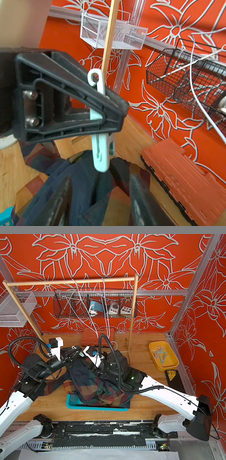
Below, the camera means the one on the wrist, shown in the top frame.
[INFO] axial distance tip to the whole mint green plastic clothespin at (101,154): 14 mm
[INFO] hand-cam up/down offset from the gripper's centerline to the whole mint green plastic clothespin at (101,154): 10 mm up
